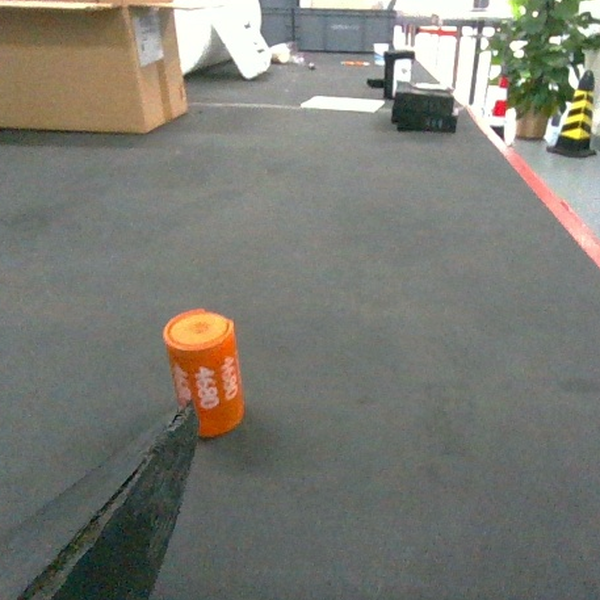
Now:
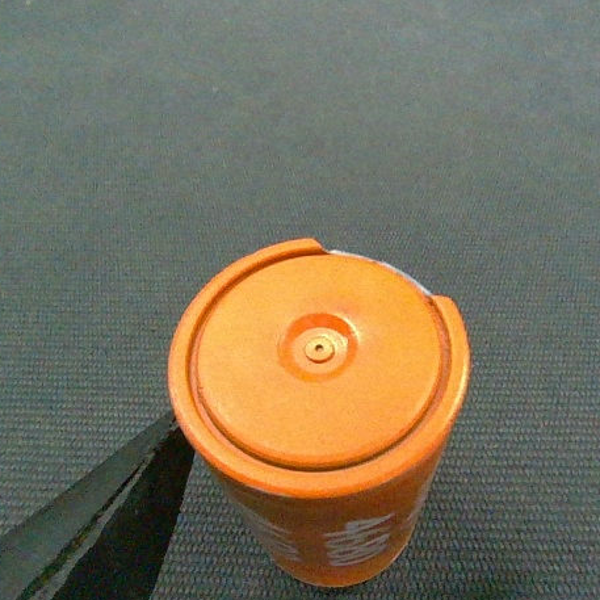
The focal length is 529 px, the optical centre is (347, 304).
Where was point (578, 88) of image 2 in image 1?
[366, 279]
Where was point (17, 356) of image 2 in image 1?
[91, 373]
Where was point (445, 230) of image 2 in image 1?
[279, 335]
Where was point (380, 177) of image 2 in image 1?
[257, 315]
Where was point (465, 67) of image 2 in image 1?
[315, 269]
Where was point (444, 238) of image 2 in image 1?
[277, 337]
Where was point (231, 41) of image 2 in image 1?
[202, 254]
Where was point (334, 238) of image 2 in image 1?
hidden
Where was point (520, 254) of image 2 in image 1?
[307, 343]
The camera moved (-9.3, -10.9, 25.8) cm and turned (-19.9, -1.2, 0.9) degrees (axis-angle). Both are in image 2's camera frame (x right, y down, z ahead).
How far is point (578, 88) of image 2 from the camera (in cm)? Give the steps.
Match in image 1: (366, 279)
Lens distortion: small
Without the rotation = (366, 279) rotated by (19.9, 1.2, -0.9) degrees = (377, 83)
Shift in x = 377 - 578 = -201 px
Pixels from centre = 377 - 347 = 30 px
Depth = (focal length · move right - pixels from centre · move ahead) / shift = (529 · (-9.3) - 30 · 25.8) / (-201) = (-4919.7 - 774) / (-201) = -5693.7 / (-201) = 28.3 cm
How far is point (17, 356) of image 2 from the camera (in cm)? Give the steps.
Match in image 1: (91, 373)
Lens distortion: small
Without the rotation = (91, 373) rotated by (19.9, 1.2, -0.9) degrees = (101, 191)
Shift in y = 191 - 356 = -165 px
Pixels from centre = 191 - 304 = -113 px
Depth = (focal length · move down - pixels from centre · move ahead) / shift = (529 · (-10.9) - (-113) · 25.8) / (-165) = (-5766.1 - (-2915.4)) / (-165) = -2850.7 / (-165) = 17.3 cm
